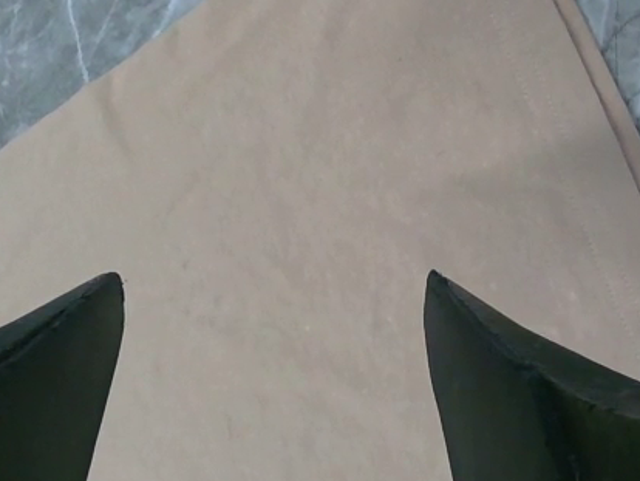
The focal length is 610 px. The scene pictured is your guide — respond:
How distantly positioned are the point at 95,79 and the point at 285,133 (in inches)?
4.25

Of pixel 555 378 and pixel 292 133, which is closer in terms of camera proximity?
pixel 555 378

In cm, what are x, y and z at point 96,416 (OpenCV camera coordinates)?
(-4.8, 3.7, 12.8)

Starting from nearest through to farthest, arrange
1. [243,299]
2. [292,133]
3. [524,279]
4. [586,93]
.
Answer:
[586,93], [524,279], [292,133], [243,299]

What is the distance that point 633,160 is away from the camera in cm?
22.3

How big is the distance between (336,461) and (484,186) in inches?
5.75

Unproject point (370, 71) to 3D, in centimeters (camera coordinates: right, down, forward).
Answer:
(2.1, -7.0, 25.0)

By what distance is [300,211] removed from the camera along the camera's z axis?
273 millimetres

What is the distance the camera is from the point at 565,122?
0.23m

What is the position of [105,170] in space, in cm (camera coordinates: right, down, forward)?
(-11.0, -3.6, 30.6)

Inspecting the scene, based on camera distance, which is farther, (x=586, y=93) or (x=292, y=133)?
(x=292, y=133)

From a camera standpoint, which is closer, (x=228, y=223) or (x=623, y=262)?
(x=623, y=262)

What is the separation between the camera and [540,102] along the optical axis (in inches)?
9.07

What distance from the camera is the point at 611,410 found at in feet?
0.23

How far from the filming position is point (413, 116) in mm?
248

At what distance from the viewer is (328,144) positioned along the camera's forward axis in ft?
0.86

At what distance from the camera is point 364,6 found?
246mm

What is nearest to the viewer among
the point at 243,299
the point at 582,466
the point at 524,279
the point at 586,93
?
the point at 582,466

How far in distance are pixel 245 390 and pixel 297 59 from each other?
0.525 feet

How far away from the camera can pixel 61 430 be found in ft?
0.36

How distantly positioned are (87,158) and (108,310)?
0.649ft

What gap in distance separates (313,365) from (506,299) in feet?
0.30

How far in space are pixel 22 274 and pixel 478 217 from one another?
0.833 feet
